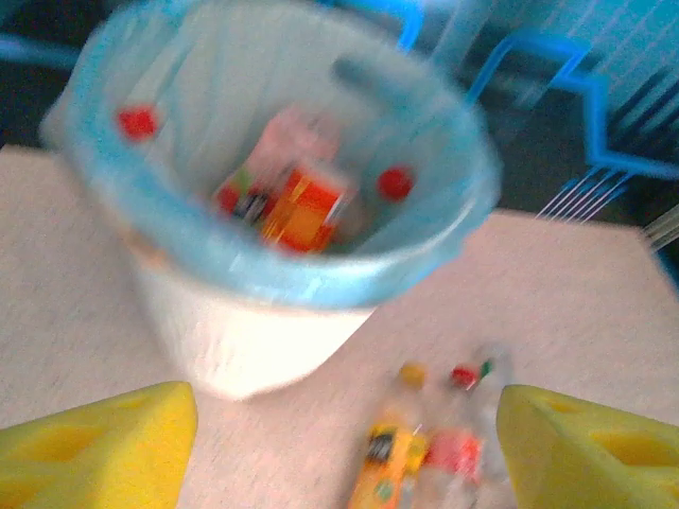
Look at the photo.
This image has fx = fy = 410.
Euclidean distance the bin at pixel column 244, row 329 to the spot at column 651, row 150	28 inches
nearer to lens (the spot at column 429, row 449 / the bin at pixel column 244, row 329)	the bin at pixel column 244, row 329
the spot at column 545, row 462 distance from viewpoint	3 inches
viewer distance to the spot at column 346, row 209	16 inches
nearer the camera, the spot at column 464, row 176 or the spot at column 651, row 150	the spot at column 464, row 176
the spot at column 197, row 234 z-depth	7 inches
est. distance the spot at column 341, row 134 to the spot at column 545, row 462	14 inches
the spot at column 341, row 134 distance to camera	16 inches
